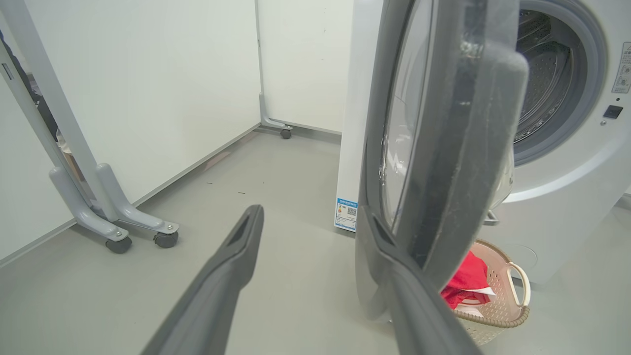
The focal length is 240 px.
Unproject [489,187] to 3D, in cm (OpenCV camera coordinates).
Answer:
(7.6, -0.1, 10.4)

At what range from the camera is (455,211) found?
0.11 m

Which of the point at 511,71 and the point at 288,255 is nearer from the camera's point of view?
the point at 511,71

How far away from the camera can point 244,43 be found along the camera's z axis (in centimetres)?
108.9

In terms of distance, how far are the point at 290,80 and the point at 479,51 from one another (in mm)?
1259

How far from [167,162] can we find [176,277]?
1.573 feet

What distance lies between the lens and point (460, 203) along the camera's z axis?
0.11 meters

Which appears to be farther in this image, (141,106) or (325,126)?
(325,126)

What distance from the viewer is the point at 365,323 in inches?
20.28

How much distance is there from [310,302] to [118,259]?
19.43 inches

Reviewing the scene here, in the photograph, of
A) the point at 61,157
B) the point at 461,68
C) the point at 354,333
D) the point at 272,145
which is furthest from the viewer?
the point at 272,145

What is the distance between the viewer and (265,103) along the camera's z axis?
4.455 ft

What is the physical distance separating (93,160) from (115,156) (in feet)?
0.18

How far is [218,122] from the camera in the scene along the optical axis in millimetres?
1065

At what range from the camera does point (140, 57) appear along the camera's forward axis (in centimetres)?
68.5

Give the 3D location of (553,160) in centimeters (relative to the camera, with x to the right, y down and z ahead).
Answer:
(47.7, -5.8, 46.9)

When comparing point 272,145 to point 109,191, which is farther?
point 272,145

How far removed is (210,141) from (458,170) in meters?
1.10

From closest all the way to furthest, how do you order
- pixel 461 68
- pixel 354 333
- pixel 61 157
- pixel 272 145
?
pixel 461 68
pixel 354 333
pixel 61 157
pixel 272 145

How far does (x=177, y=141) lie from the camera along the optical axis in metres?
0.89

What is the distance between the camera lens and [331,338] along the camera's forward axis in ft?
1.60

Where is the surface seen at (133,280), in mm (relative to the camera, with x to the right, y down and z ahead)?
(-429, 213, 545)

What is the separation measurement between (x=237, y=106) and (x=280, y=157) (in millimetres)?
337
